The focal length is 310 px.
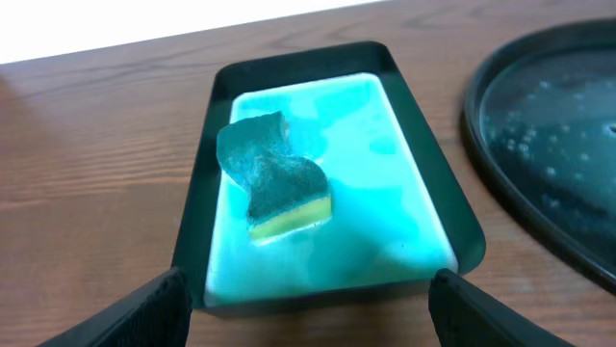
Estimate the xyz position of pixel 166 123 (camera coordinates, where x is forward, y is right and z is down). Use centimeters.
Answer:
(36.2, -16.7, -5.8)

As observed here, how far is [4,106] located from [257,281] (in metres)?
0.496

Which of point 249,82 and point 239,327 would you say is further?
point 249,82

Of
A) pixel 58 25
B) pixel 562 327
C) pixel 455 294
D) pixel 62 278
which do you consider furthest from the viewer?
pixel 58 25

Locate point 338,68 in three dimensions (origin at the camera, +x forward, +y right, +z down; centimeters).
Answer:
(35.7, 3.2, -12.0)

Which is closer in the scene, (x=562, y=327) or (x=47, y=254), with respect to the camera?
(x=562, y=327)

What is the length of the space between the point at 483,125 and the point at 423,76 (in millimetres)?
104

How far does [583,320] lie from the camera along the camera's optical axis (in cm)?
17.7

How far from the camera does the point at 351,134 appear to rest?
0.301 metres

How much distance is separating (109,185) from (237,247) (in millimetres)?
165

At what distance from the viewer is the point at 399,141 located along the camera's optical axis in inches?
11.27

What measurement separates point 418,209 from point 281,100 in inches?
7.68

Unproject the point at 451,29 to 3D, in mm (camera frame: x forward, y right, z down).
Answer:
(417, 190, -194)

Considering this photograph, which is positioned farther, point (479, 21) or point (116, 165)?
point (479, 21)

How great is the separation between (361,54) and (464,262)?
24.2cm

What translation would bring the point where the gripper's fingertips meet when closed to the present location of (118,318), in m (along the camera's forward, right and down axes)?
(-0.032, -0.038, -0.004)

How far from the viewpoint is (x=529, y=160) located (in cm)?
25.0

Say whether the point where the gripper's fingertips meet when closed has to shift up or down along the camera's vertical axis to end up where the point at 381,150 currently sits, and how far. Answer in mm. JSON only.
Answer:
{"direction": "up", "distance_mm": 55}

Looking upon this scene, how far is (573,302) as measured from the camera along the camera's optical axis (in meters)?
0.184

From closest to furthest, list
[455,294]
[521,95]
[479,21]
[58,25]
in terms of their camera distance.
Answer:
[455,294]
[521,95]
[479,21]
[58,25]

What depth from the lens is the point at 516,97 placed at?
0.299m

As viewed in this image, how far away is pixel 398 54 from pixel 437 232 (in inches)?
10.17

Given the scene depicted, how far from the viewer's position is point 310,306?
0.201 m

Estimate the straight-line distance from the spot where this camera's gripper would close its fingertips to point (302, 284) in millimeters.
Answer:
121

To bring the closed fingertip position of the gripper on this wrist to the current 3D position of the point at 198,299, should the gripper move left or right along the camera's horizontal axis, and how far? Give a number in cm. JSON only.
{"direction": "left", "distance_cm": 7.4}

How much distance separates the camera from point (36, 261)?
25.6 cm

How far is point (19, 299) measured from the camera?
0.235 m
